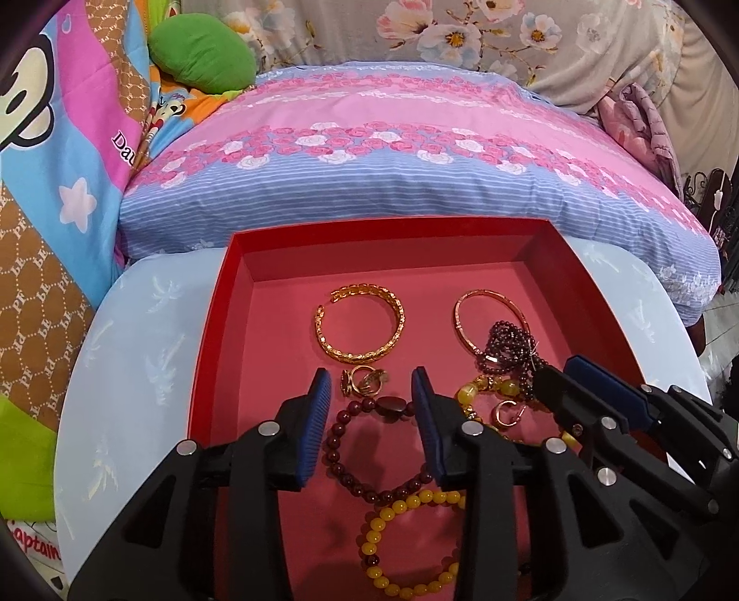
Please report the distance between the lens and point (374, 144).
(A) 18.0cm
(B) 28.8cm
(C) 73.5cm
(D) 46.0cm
B
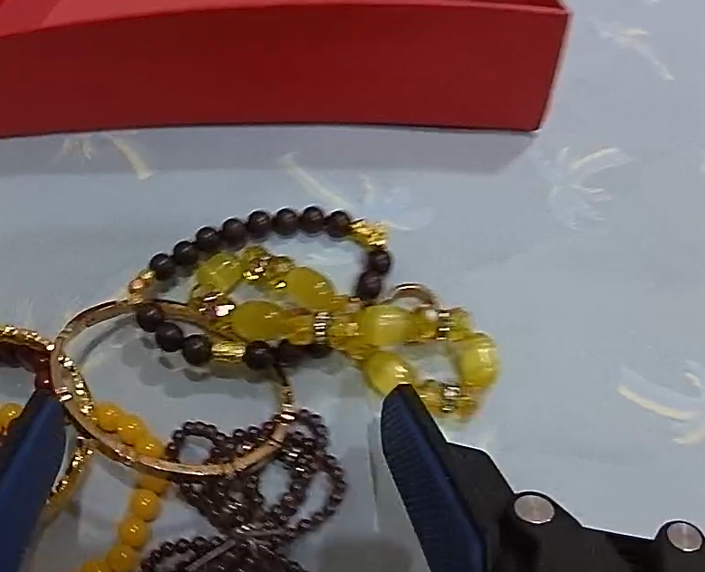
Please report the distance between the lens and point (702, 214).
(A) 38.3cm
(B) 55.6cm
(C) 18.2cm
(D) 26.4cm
C
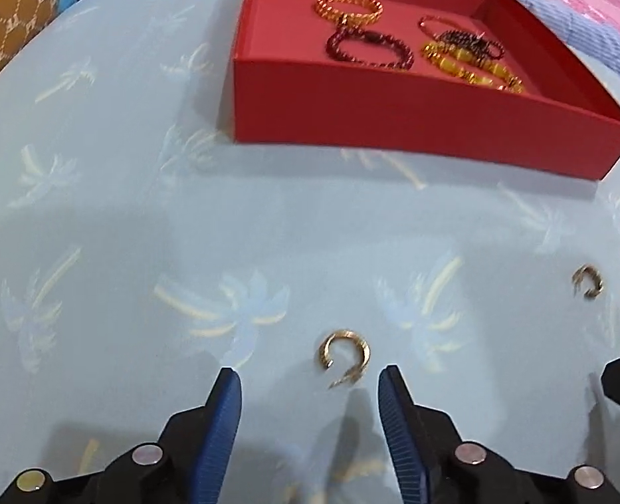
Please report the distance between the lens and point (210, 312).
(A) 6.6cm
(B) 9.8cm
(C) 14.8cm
C
